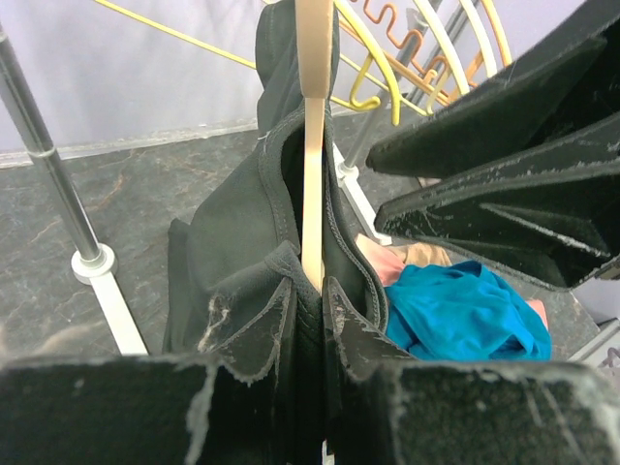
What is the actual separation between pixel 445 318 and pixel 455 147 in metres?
0.322

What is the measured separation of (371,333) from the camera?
89 millimetres

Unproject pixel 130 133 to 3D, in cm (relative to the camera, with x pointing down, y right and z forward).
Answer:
(-18.1, -34.2, 69.0)

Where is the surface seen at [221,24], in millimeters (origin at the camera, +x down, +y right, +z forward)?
(-334, -153, 604)

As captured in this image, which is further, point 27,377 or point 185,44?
point 185,44

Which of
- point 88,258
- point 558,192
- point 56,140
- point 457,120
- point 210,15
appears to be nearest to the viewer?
point 558,192

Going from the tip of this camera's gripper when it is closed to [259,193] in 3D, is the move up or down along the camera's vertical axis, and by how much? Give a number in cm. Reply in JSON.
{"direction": "up", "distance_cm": 3.6}

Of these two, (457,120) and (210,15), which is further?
(210,15)

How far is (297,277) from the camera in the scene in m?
0.128

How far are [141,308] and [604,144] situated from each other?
0.576 m

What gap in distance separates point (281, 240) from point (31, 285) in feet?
1.790

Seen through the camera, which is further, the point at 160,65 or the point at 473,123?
the point at 160,65

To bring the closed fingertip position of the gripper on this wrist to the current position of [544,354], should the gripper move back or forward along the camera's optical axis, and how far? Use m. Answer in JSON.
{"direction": "forward", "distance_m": 0.302}

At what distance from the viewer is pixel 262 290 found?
0.478 ft

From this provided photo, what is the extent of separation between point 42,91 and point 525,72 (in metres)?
0.664

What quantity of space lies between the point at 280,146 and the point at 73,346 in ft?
1.626

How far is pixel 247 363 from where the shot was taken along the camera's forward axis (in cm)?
6.9

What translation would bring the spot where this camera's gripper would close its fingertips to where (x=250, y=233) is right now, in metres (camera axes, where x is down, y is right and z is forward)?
(-0.018, -0.026, 0.015)

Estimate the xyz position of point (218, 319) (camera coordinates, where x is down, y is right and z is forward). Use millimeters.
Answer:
(35, -39, 152)

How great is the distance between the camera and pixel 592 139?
11.0 cm

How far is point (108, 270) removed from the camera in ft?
1.798

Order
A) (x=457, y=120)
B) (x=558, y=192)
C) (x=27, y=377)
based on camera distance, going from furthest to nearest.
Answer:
(x=457, y=120), (x=558, y=192), (x=27, y=377)

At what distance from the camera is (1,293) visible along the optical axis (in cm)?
51.2

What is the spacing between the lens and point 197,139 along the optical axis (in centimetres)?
76.1

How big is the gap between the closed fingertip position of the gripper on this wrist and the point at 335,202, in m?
0.032

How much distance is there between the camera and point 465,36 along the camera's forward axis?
0.906 meters

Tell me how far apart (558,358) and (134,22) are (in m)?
0.919
